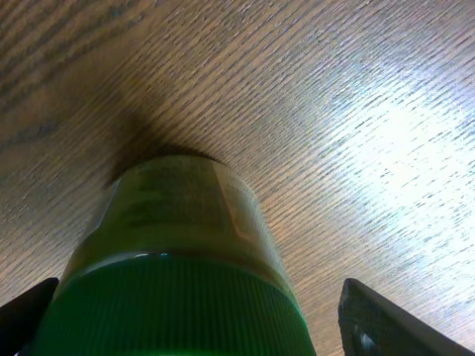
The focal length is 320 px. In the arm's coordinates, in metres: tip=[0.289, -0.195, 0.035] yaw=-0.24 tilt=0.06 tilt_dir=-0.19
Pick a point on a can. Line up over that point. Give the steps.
Can: at (174, 288)
Going straight down, the gripper lands at: (198, 215)
Gap right in the image: about -0.006 m
Gap up in the image: about 0.026 m (as if seen from straight overhead; perspective puts the point's pixel below the landing spot)
Image right, in the arm's axes = (cos(yaw), sin(yaw)) = (cos(-0.24), sin(-0.24)) = (0.971, -0.238)
Image up, in the arm's axes = (-sin(yaw), cos(yaw)) = (0.238, 0.971)
Move = gap right * image right + gap up * image up = -0.006 * (0.971, -0.238) + 0.026 * (0.238, 0.971) = (0.000, 0.027) m
Target = tip + move = (0.289, -0.195) + (0.000, 0.027) = (0.289, -0.168) m
Distance to move = sqrt(0.000^2 + 0.027^2) = 0.027 m
Lined up before the move (within 0.02 m)? 0.027 >= 0.02, so no
